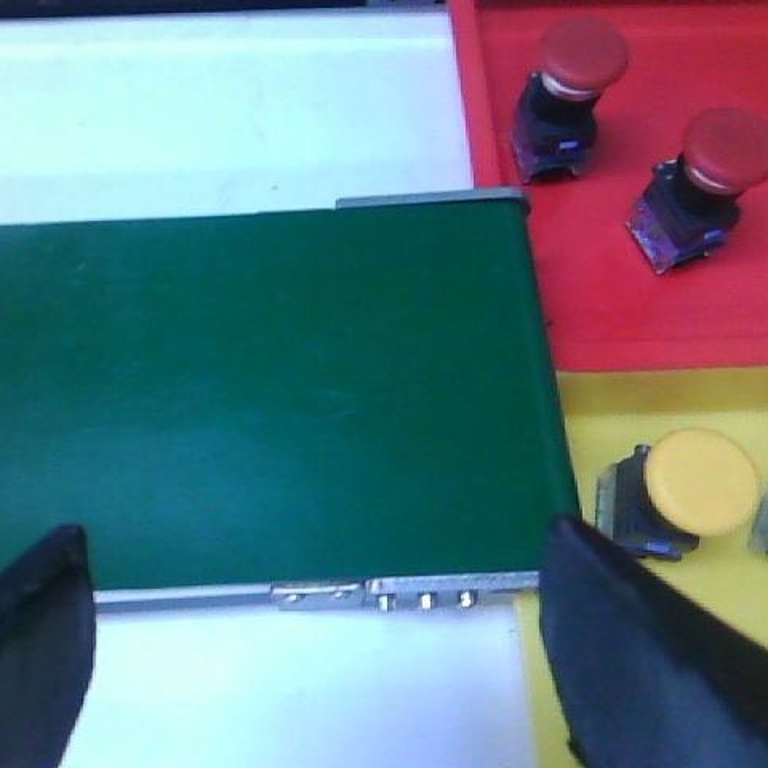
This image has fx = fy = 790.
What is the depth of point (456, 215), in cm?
31.7
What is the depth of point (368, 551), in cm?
27.0
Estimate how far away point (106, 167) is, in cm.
40.9
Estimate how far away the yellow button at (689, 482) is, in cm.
26.1
